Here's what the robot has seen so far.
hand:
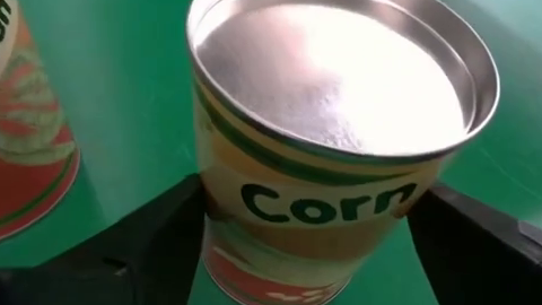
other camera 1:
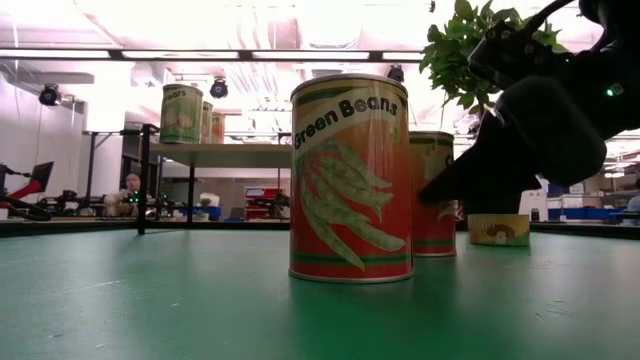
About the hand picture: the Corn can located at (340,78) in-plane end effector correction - right by 0.3cm; up by 3.8cm
